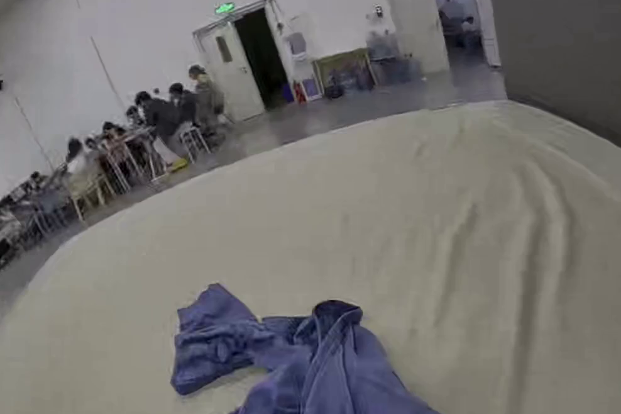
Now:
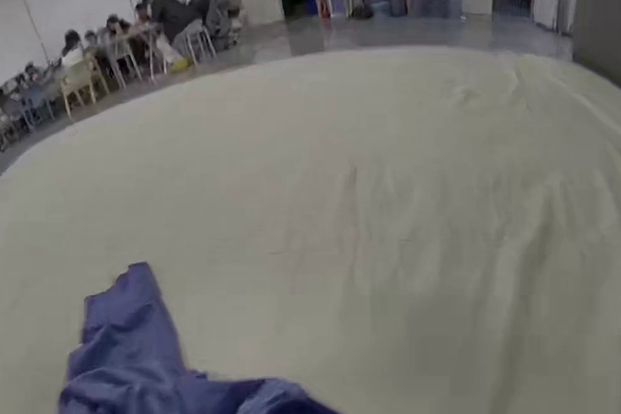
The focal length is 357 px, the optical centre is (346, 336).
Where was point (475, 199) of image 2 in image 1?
[424, 210]
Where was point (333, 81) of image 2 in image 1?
[322, 158]
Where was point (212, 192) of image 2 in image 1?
[256, 239]
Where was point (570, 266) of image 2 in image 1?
[486, 229]
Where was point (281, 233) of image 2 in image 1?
[308, 250]
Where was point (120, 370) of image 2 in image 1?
[221, 325]
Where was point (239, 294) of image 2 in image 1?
[289, 282]
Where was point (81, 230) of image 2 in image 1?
[158, 277]
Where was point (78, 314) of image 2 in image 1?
[175, 318]
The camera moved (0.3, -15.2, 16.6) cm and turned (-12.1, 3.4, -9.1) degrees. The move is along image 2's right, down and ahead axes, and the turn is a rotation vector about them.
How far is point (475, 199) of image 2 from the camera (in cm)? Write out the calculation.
Same point in image 1: (424, 210)
Lens distortion: too large to triangulate
Estimated depth ~ 32.7 cm
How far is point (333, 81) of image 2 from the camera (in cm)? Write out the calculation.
Same point in image 1: (322, 158)
Lens distortion: too large to triangulate
Estimated depth ~ 59.6 cm
